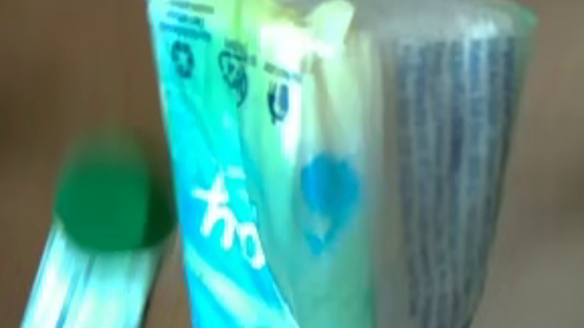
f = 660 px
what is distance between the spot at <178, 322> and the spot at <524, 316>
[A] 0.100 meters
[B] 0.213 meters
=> [B]
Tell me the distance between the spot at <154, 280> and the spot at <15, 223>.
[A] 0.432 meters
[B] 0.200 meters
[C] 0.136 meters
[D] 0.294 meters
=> [C]
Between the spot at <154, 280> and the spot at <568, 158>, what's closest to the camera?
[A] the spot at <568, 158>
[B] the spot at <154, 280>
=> [A]
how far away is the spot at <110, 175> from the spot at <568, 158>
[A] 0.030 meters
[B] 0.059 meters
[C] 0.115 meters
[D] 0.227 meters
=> [D]
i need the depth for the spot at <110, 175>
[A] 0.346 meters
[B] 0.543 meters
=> [A]
